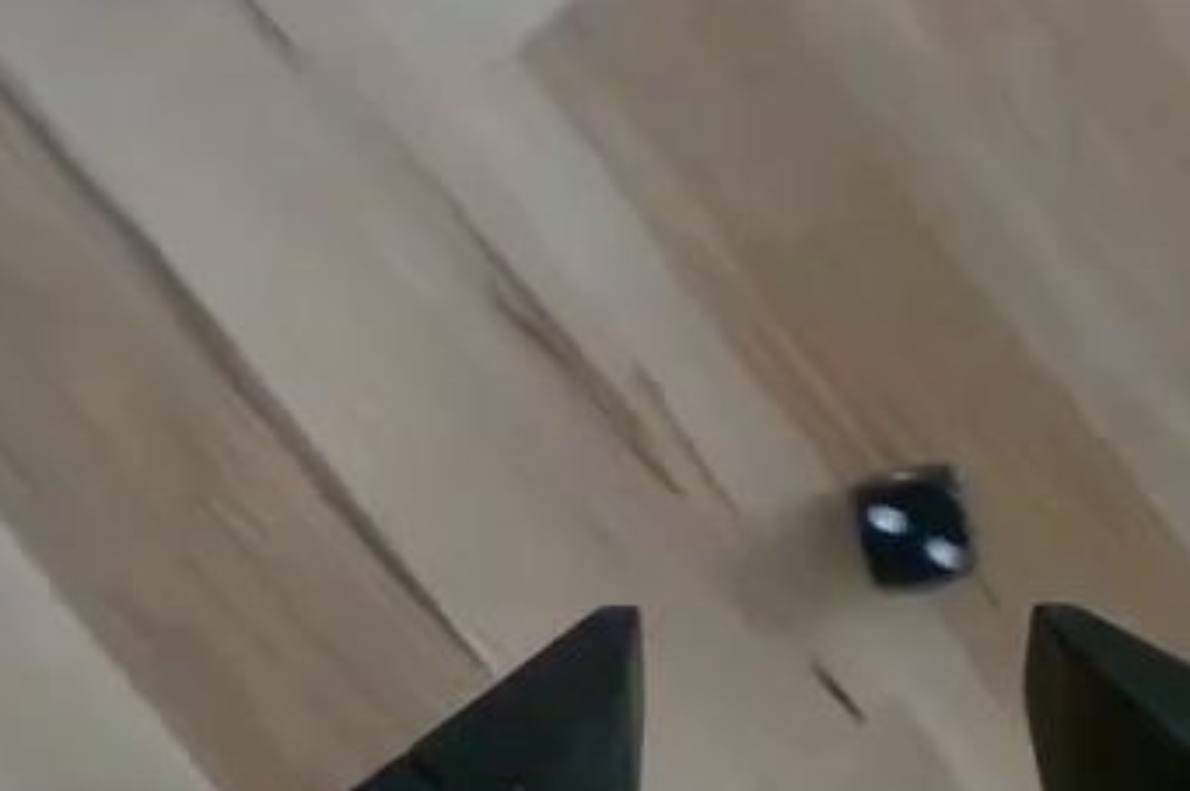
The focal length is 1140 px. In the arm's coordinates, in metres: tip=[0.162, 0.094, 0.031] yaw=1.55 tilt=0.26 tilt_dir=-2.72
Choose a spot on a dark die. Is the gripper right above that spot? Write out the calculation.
Dark die: at (908, 533)
Going straight down, the gripper lands at: (861, 553)
Gap right in the picture ~ 0.006 m
Gap up in the picture ~ 0.003 m
Picture right, in the arm's axes = (cos(yaw), sin(yaw)) = (cos(1.55), sin(1.55)) = (0.021, 1.000)
Picture up, in the arm's axes = (-sin(yaw), cos(yaw)) = (-1.000, 0.021)
Move = gap right * picture right + gap up * picture up = 0.006 * (0.021, 1.000) + 0.003 * (-1.000, 0.021) = (-0.003, 0.006) m
Target = tip + move = (0.162, 0.094) + (-0.003, 0.006) = (0.159, 0.100) m
Distance to move = sqrt((-0.003)**2 + 0.006**2) = 0.007 m
Lined up (within 0.02 m)? 0.007 < 0.02, so yes
